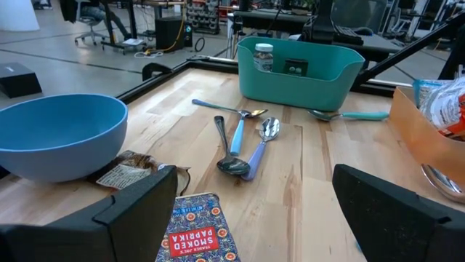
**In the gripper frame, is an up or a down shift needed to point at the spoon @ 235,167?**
Down

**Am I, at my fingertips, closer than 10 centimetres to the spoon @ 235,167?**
No

